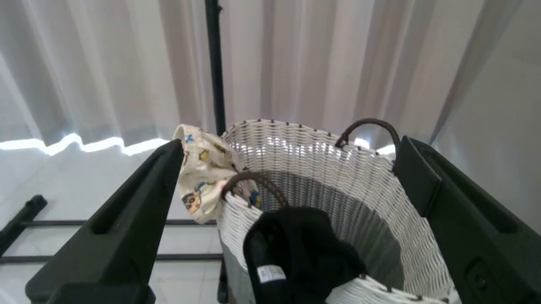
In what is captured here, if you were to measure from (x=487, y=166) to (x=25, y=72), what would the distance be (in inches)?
70.60

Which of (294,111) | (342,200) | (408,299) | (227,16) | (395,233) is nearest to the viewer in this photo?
(408,299)

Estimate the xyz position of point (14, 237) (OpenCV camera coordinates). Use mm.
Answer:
(-827, 278, 909)

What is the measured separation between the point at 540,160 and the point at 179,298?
113.0cm

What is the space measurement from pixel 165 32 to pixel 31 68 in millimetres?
593

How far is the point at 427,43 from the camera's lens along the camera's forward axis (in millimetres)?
1037

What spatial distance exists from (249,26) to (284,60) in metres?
0.177

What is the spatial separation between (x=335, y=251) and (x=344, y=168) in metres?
0.336

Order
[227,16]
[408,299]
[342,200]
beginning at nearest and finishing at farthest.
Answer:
[408,299], [342,200], [227,16]

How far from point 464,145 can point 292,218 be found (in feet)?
3.614

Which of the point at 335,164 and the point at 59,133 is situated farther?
the point at 59,133

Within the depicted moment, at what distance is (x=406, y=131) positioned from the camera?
4.092ft

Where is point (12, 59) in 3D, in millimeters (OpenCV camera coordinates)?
(-982, -353, 1069)

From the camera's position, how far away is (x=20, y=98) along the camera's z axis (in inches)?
45.22

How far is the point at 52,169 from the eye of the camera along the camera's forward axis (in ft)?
3.851

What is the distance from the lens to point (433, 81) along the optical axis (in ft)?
3.673

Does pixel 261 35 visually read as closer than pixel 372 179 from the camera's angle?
No

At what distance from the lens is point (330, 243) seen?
1.157 ft

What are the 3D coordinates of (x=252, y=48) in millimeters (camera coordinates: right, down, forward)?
(-63, -363, 1002)

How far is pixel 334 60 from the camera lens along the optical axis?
1.042 m

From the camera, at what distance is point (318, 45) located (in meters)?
1.013

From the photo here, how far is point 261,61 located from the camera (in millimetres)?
1033

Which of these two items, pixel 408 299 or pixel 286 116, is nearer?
pixel 408 299
